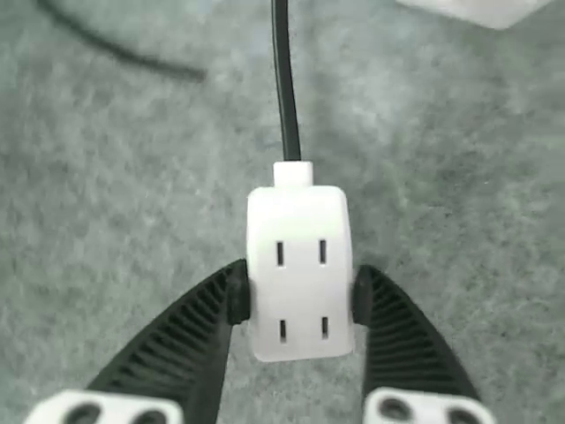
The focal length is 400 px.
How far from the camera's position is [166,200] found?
149 millimetres

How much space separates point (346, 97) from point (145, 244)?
92mm

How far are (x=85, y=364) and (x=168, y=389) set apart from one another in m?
0.100

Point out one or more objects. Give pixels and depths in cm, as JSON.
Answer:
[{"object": "four-slot socket block", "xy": [296, 230], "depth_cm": 11.9}]

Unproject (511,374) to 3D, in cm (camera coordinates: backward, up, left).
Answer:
(-14.5, -5.9, -8.0)

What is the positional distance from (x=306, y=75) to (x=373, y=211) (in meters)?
0.054

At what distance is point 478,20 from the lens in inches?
5.31

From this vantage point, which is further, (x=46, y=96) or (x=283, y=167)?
(x=46, y=96)

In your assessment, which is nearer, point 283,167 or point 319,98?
point 283,167

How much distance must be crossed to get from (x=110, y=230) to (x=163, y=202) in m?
0.023

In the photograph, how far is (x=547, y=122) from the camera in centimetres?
13.6

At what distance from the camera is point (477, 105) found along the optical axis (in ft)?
0.450

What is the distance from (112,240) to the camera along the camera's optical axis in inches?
5.98

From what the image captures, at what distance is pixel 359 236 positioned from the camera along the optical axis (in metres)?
0.144

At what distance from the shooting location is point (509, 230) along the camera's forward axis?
0.140 m

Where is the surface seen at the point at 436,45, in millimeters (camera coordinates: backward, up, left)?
(-137, 57, -50)

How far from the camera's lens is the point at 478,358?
0.477 ft

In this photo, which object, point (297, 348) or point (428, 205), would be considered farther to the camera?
point (428, 205)
